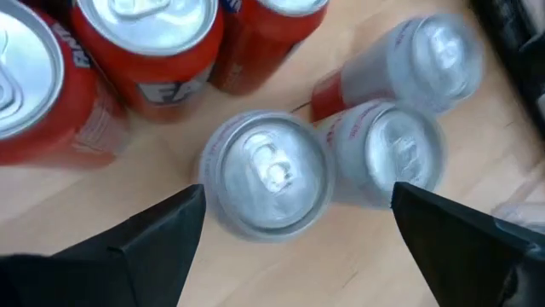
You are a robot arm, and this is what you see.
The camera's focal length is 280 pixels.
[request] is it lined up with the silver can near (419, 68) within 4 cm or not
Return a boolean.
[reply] False
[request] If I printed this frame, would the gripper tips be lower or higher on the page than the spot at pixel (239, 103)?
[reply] Lower.
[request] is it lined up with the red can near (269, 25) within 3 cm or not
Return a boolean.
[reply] False
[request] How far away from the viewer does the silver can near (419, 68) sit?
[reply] 16 cm.
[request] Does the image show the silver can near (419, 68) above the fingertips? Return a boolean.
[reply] True.
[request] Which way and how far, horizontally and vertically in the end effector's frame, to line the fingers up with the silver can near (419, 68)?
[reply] 7 cm to the right, 5 cm up.
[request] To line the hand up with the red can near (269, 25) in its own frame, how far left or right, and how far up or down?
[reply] 1 cm to the left, 7 cm up.
